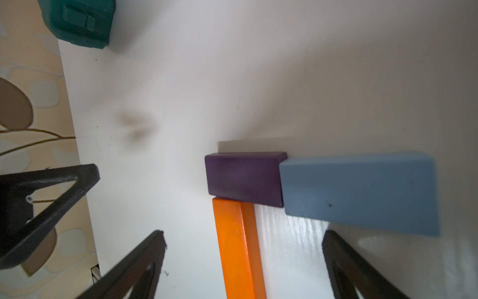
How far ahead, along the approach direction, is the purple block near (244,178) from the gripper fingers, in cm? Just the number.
2.9
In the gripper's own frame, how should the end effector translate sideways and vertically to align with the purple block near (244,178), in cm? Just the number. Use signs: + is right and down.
[0.2, -2.1]
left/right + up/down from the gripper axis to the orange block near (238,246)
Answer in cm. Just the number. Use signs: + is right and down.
[-0.2, 2.8]
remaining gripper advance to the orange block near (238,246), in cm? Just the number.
1.8
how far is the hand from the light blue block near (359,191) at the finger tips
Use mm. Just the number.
65
